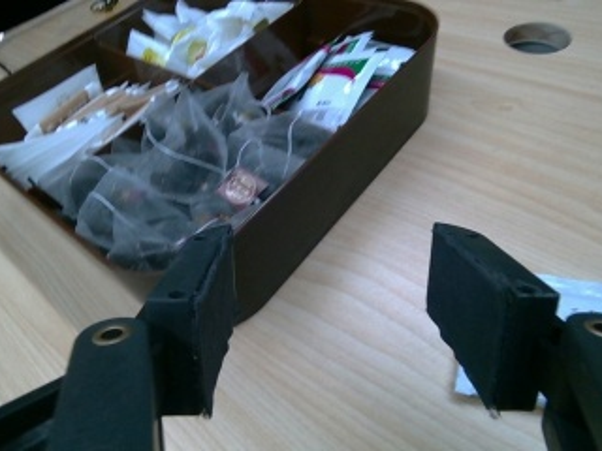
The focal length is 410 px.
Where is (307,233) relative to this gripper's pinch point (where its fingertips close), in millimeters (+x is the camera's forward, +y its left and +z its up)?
(112, 5, 2)

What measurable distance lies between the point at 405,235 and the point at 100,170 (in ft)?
0.578

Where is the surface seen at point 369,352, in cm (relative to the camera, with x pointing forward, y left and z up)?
(19.9, -3.3, -6.2)

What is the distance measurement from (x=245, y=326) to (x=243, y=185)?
0.246ft

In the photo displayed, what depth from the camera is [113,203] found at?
204 mm

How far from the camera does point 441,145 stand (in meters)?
0.277

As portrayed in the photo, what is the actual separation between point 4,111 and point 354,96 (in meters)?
0.249

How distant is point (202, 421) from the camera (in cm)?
19.2

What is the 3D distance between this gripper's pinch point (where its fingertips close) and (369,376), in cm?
10.6

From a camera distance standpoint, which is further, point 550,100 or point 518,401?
point 550,100

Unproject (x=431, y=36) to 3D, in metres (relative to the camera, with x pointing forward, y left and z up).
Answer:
(0.243, -0.078, 0.113)

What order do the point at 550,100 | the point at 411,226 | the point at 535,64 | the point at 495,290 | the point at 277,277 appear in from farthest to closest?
1. the point at 535,64
2. the point at 550,100
3. the point at 411,226
4. the point at 277,277
5. the point at 495,290

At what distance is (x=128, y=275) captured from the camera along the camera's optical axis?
177 millimetres

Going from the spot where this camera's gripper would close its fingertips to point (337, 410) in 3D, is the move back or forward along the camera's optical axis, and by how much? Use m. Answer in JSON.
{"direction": "forward", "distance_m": 0.073}

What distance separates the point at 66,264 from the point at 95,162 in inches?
3.08

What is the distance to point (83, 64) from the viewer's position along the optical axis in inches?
12.68

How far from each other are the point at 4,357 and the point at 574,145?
0.366 metres

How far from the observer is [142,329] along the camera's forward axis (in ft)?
0.215

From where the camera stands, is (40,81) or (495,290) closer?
(495,290)

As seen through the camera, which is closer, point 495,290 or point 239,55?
point 495,290

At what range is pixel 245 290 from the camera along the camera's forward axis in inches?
7.86

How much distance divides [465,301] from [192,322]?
2.10 inches

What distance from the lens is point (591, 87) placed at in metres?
0.290

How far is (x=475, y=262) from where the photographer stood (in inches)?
3.15

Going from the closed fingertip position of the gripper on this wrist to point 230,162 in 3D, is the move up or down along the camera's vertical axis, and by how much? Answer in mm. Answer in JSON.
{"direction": "up", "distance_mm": 41}

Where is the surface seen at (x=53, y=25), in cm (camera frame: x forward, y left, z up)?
(49.8, 30.5, 24.7)

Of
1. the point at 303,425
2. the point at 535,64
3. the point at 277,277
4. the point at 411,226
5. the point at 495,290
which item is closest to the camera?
the point at 495,290
